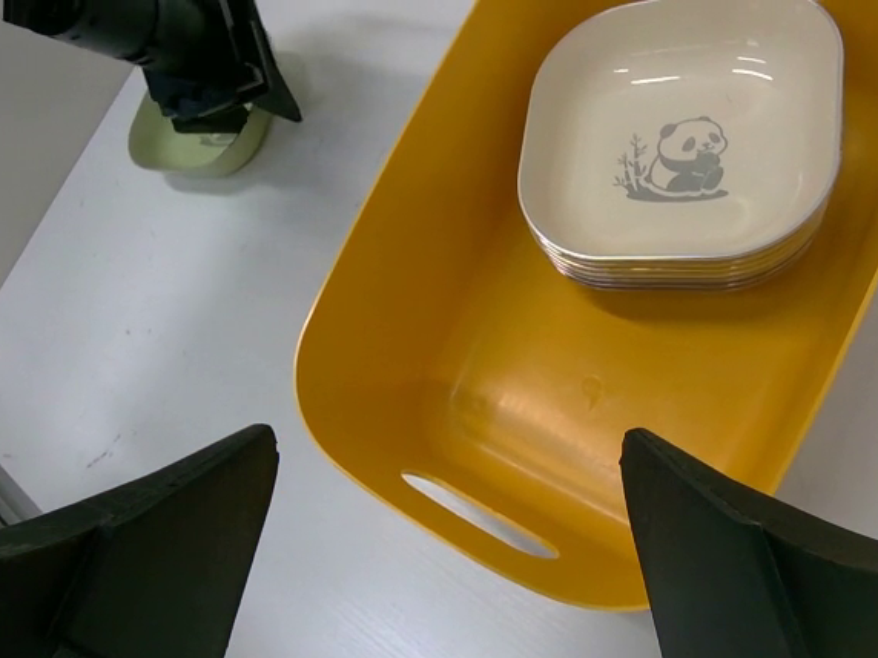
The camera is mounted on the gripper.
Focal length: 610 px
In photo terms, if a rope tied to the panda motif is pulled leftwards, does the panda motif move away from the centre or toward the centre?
toward the centre

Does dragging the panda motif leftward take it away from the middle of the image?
no

